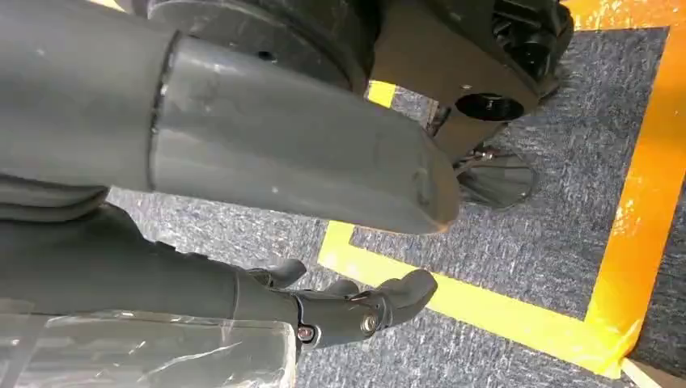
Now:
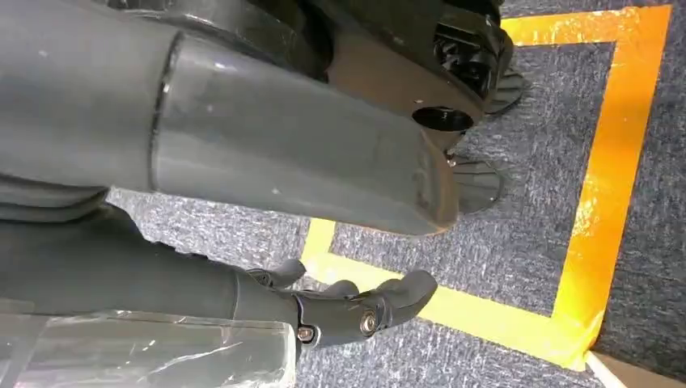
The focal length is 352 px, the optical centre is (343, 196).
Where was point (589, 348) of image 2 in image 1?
[626, 355]
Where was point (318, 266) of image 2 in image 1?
[337, 259]
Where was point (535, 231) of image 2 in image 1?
[570, 230]
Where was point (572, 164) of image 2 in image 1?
[613, 159]
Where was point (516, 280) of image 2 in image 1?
[547, 280]
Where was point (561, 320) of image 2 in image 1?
[595, 324]
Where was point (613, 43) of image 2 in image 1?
[666, 28]
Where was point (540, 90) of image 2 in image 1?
[581, 80]
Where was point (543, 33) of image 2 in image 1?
[586, 18]
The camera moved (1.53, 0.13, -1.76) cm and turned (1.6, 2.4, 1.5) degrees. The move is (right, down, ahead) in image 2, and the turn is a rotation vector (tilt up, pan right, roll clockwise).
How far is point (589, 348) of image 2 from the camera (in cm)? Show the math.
Match in image 1: (626, 355)
Lens distortion: small
Without the rotation = (626, 355) rotated by (-1.6, -2.4, -1.5) degrees = (610, 354)
Shift in x = 610 - 589 = 21 px
Pixels from centre = 610 - 343 = 267 px
Depth = (focal length * move right - pixels from centre * move ahead) / shift = (352 * 1.53 - 267 * (-1.76)) / 21 = (538.56 - (-469.92)) / 21 = 1008.48 / 21 = 48.0 cm
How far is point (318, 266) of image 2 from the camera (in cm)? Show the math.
Match in image 1: (337, 259)
Lens distortion: small
Without the rotation = (337, 259) rotated by (-1.6, -2.4, -1.5) degrees = (324, 270)
Shift in x = 324 - 318 = 6 px, too small to triangulate
Estimated depth: about 72.6 cm
